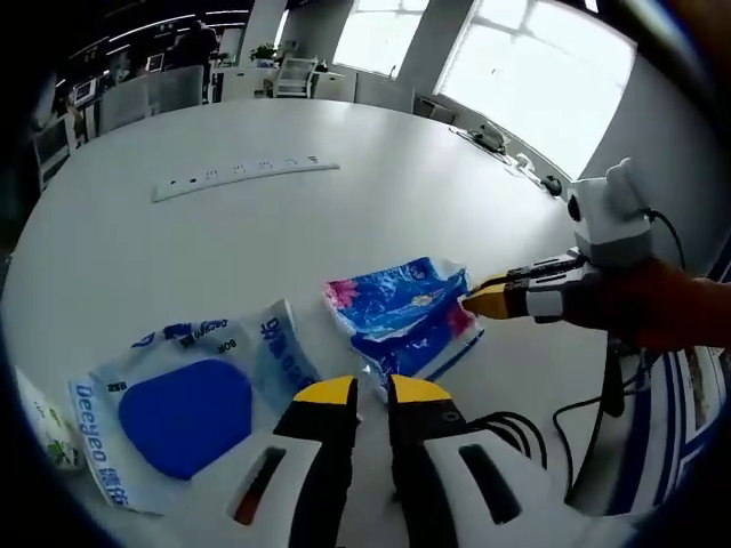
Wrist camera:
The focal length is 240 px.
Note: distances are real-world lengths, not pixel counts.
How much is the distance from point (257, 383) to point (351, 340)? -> around 69 millimeters
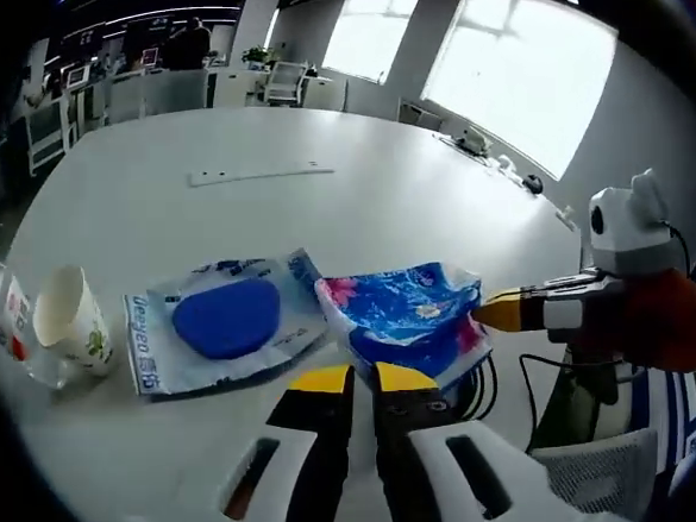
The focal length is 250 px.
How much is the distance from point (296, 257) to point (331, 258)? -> around 53 millimeters
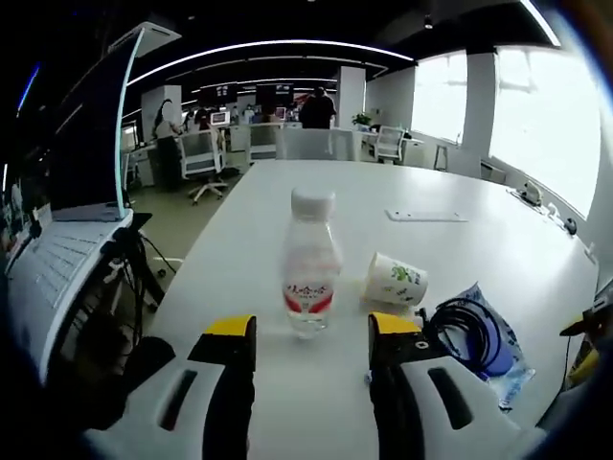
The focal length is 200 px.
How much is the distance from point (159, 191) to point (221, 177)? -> around 1242 millimeters
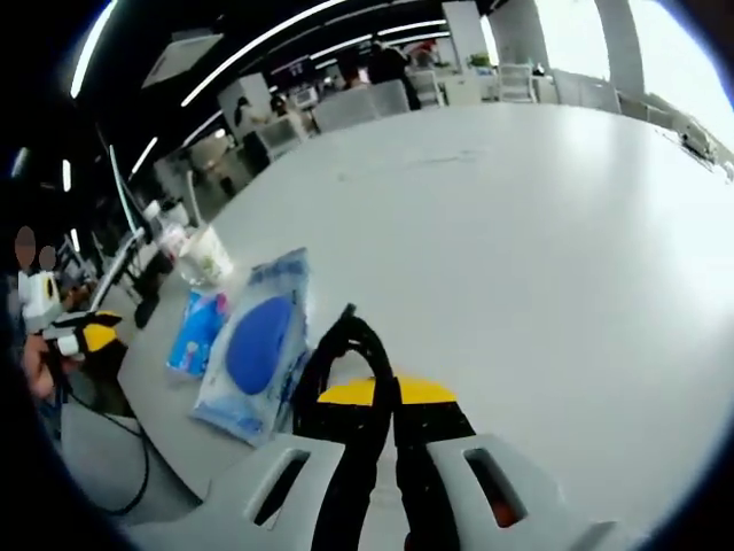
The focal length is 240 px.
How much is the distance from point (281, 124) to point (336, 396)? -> around 2786 millimeters
